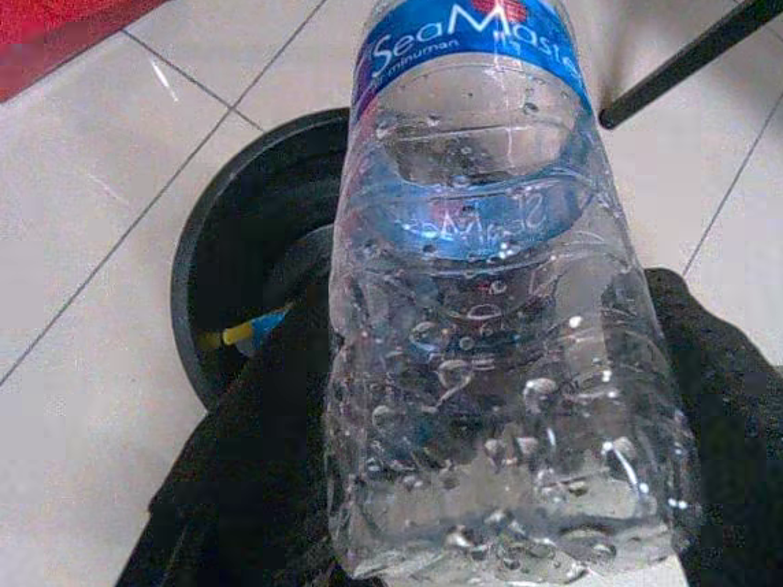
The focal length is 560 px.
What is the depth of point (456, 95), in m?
0.097
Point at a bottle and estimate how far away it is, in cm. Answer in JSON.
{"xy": [509, 441], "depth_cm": 6.4}
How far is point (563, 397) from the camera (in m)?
0.065
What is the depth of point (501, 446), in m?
0.064
